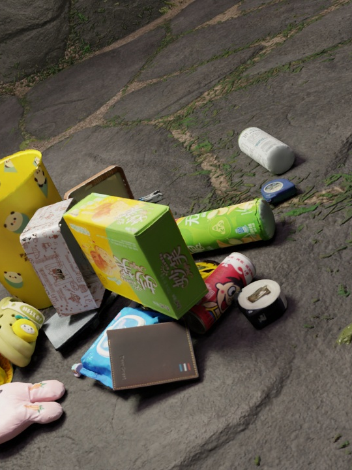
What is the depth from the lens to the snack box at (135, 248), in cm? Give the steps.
Edge pixels: (103, 194), (178, 319)
Physical size across the view ≈ 22.2 cm
Size in the image = √((178 − 103)² + (319 − 194)²) = 146 px
Focal length ≈ 600 px
Distance = focal length × physical size ÷ size in the image = 600 × 22.2 ÷ 146 = 91.2 cm
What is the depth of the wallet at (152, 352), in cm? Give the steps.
Edge pixels: (110, 360), (193, 349)
Physical size across the view ≈ 12.1 cm
Size in the image = √((193 − 110)² + (360 − 349)²) = 84 px
Distance = focal length × physical size ÷ size in the image = 600 × 12.1 ÷ 84 = 86.4 cm
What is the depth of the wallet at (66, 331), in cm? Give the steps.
Edge pixels: (52, 345), (97, 310)
Physical size across the view ≈ 10.4 cm
Size in the image = √((97 − 52)² + (345 − 310)²) = 57 px
Distance = focal length × physical size ÷ size in the image = 600 × 10.4 ÷ 57 = 109.5 cm
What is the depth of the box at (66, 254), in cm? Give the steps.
Edge pixels: (27, 257), (132, 193)
Physical size across the view ≈ 22.6 cm
Size in the image = √((132 − 27)² + (257 − 193)²) = 123 px
Distance = focal length × physical size ÷ size in the image = 600 × 22.6 ÷ 123 = 110.2 cm
